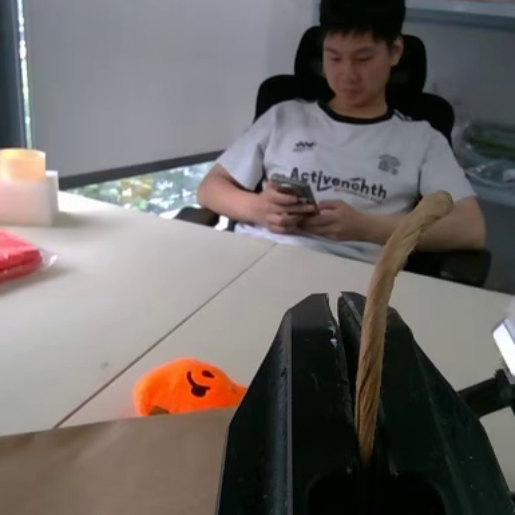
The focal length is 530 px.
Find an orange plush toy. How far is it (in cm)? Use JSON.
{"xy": [182, 384], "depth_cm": 35.1}
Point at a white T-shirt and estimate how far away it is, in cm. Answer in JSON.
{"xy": [384, 162], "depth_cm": 103.3}
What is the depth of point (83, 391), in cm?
40.4
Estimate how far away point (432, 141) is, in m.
1.055
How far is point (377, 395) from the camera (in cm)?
6.4
